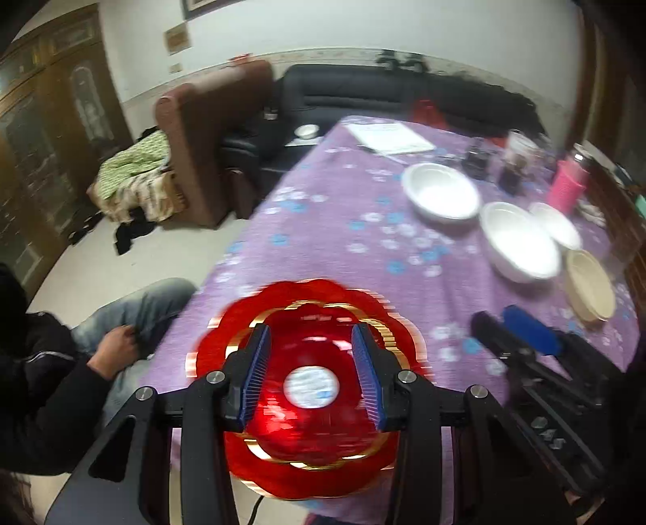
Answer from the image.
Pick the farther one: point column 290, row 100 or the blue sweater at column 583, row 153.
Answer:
not visible
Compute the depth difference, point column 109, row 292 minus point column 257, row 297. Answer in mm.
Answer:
approximately 1024 mm
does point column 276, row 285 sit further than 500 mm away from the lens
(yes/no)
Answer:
no
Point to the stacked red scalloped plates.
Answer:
column 307, row 343
